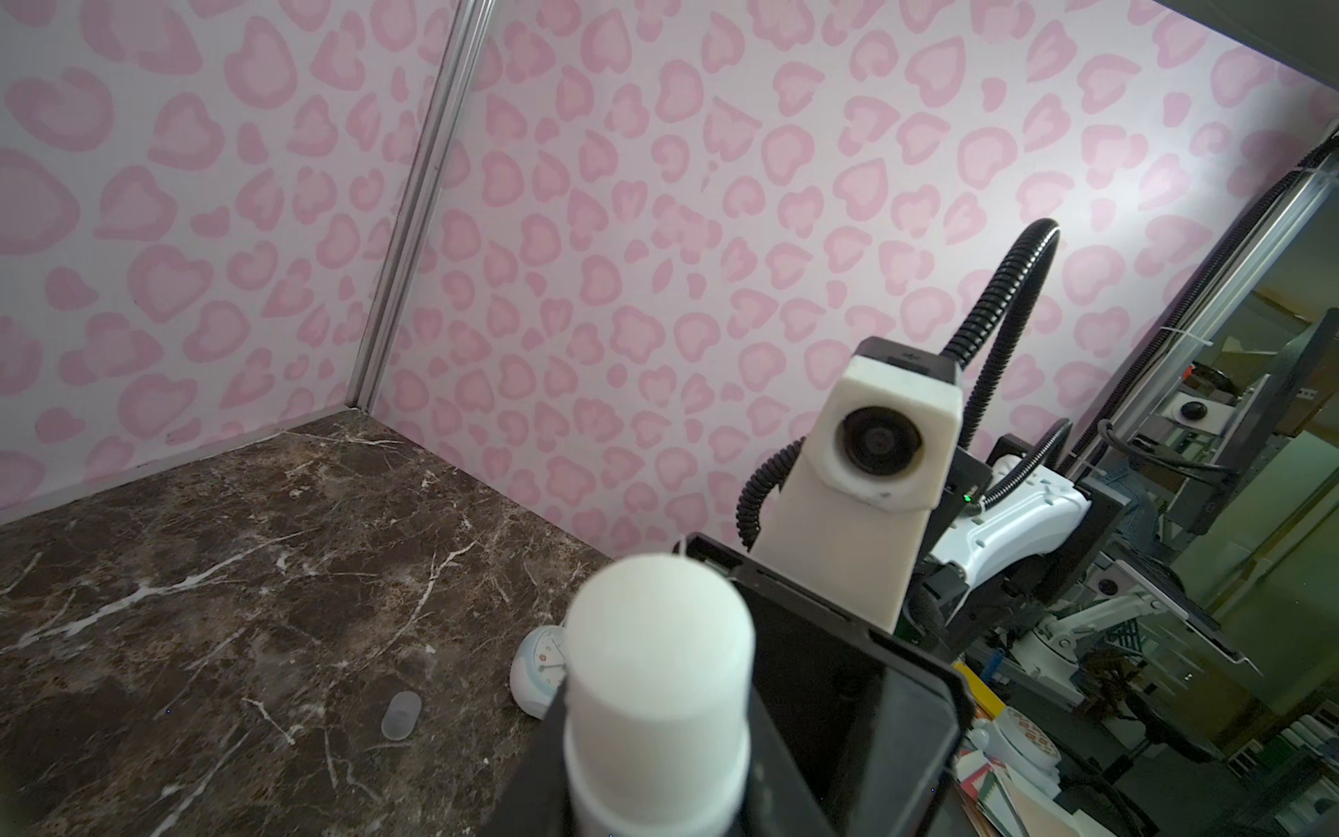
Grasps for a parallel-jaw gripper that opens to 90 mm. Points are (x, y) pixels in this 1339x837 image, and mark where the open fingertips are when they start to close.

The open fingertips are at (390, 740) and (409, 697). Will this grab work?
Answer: Yes

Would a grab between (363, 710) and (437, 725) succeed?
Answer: Yes

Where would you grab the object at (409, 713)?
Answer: [[369, 713], [431, 721]]

